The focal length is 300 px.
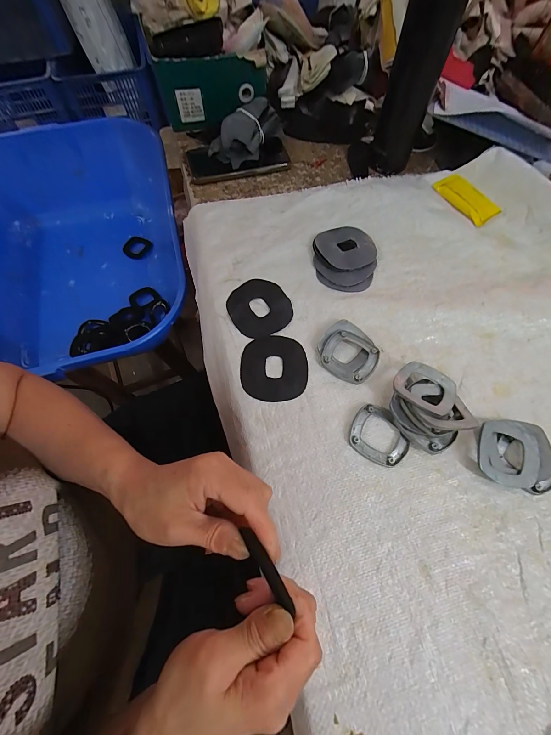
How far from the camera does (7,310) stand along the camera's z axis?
25.93 inches

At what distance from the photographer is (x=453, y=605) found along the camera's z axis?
26.2 centimetres

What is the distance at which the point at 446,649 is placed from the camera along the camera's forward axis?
9.88 inches

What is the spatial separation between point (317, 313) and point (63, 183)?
30.25 inches

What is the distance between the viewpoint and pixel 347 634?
0.832 ft

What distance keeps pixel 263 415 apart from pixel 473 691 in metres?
0.283

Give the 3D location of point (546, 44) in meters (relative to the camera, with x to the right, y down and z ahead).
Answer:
(0.457, -0.544, 0.503)

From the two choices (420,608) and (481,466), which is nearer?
(420,608)

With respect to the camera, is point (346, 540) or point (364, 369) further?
point (364, 369)

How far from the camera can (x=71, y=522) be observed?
254 millimetres

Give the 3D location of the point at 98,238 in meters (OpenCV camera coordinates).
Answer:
(-0.444, -0.324, 0.750)

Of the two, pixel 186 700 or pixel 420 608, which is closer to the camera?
pixel 186 700

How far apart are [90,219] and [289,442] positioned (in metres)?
0.813

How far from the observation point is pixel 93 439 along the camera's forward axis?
0.838 ft

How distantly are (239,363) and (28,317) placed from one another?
24.22 inches

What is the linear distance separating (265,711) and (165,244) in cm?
81.4

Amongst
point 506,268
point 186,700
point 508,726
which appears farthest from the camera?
point 506,268

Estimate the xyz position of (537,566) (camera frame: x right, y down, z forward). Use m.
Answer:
(0.242, 0.184, 0.276)

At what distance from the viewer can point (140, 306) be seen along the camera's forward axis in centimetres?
67.2

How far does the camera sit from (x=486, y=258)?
0.421 metres

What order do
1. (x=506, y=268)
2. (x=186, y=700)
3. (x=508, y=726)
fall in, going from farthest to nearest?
1. (x=506, y=268)
2. (x=508, y=726)
3. (x=186, y=700)

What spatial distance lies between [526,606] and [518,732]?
0.085m

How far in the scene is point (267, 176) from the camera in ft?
1.612
